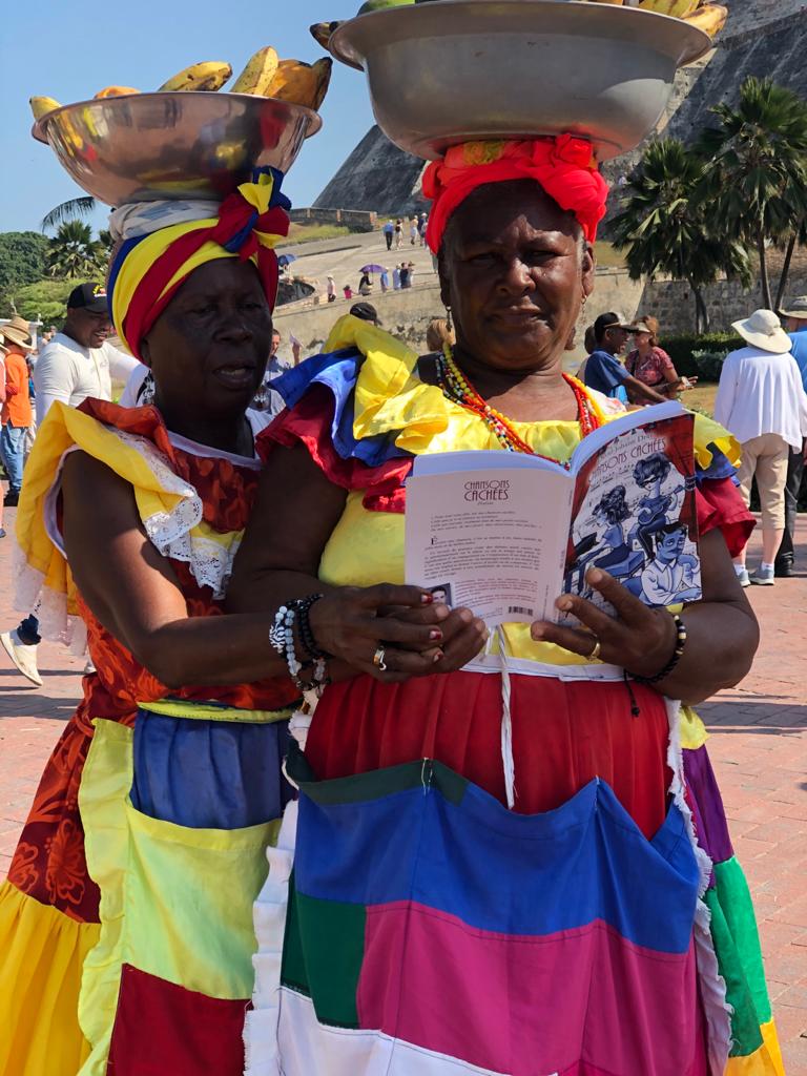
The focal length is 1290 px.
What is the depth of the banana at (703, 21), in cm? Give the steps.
Opposite edges: (693, 10), (722, 29)
Actual size ≈ 6.2 cm
Size in pixels = √((722 - 693)² + (29 - 10)²) = 35 px
Distance from the camera = focal length · actual size / size in pixels = 1290 · 6.2 / 35 = 228.5 cm
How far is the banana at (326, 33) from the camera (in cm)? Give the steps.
Opposite edges: (338, 21), (324, 49)
Actual size ≈ 6.0 cm
Size in pixels = √((338 - 324)² + (49 - 21)²) = 31 px
Distance from the camera = focal length · actual size / size in pixels = 1290 · 6.0 / 31 = 249.7 cm
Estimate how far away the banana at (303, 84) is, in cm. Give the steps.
Opposite edges: (268, 85), (329, 85)
Actual size ≈ 12.5 cm
Size in pixels = 329 - 268 = 61 px
Distance from the camera = focal length · actual size / size in pixels = 1290 · 12.5 / 61 = 264.3 cm
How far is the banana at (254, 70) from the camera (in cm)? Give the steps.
Opposite edges: (268, 46), (249, 94)
Actual size ≈ 10.5 cm
Size in pixels = √((268 - 249)² + (94 - 46)²) = 52 px
Distance from the camera = focal length · actual size / size in pixels = 1290 · 10.5 / 52 = 260.5 cm
